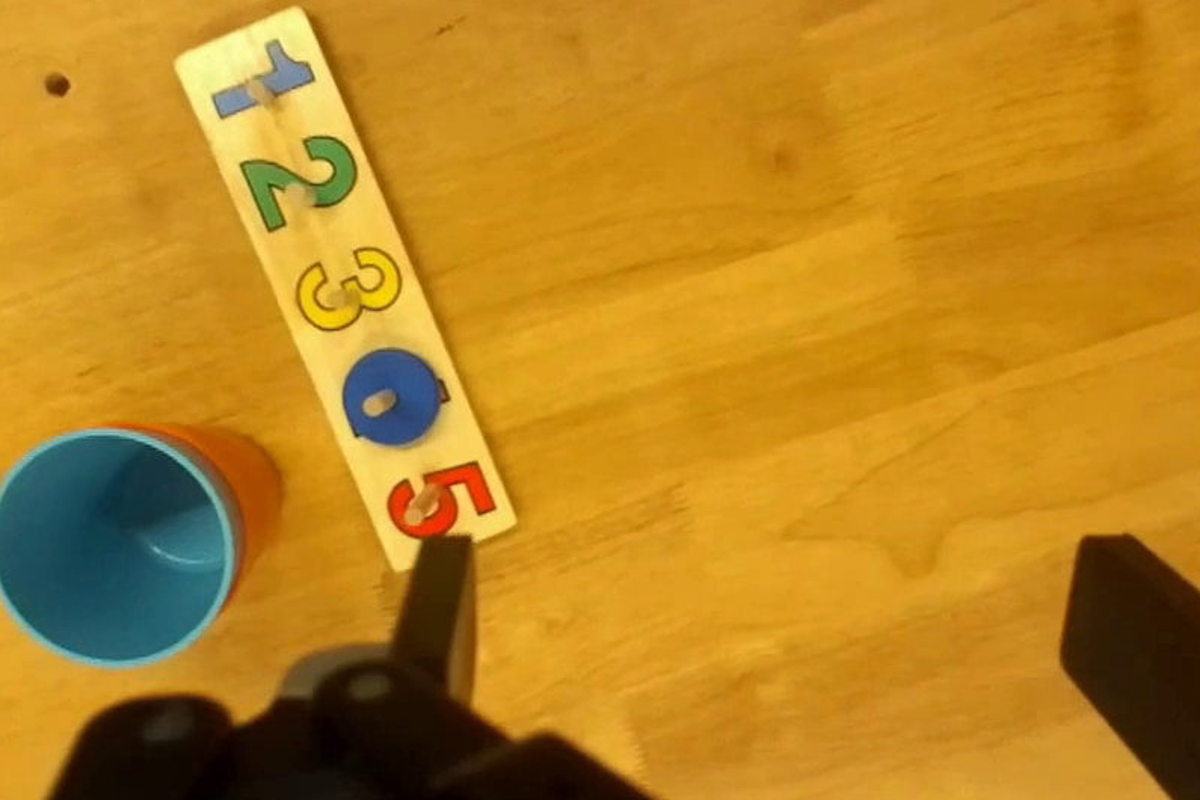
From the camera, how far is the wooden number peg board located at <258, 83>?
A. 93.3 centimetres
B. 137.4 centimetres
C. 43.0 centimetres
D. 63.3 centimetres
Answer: C
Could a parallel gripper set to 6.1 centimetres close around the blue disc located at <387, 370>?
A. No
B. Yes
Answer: B
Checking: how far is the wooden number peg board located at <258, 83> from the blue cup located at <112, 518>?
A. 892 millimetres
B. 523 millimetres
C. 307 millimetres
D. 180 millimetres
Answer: D
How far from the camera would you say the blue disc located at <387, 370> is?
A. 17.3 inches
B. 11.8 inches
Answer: A
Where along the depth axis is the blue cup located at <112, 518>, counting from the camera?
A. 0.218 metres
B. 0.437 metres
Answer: B
